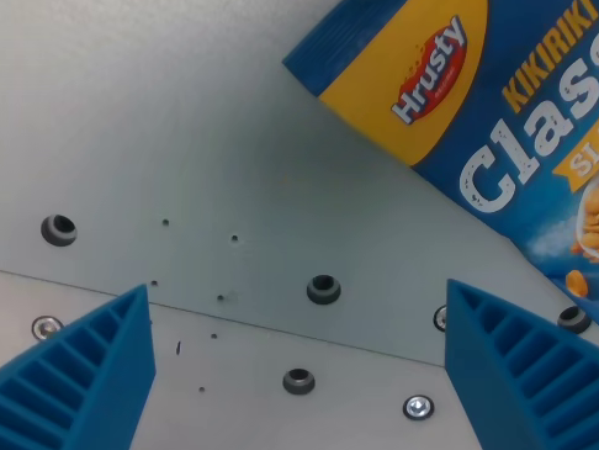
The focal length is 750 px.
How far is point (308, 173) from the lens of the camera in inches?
14.57

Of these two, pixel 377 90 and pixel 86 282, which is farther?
pixel 86 282

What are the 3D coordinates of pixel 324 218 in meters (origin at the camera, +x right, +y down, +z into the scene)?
(0.013, -0.003, 0.381)

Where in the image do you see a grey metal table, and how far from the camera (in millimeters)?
[115,93], 352 millimeters

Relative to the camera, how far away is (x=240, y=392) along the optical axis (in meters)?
0.43

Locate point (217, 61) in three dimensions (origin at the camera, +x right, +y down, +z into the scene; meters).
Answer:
(-0.037, -0.075, 0.346)

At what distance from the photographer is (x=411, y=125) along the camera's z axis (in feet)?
1.08

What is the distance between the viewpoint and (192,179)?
0.37 meters

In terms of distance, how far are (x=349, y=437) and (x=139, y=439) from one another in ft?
0.41

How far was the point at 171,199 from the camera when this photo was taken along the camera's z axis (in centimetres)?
37.5

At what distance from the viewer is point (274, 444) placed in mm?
445

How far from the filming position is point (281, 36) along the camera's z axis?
34.1 centimetres

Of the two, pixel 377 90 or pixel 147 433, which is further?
pixel 147 433

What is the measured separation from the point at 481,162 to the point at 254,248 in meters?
0.12

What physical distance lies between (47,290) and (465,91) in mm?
236

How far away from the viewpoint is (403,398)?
432 mm

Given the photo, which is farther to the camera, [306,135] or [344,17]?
[306,135]

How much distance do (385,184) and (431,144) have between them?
45 mm
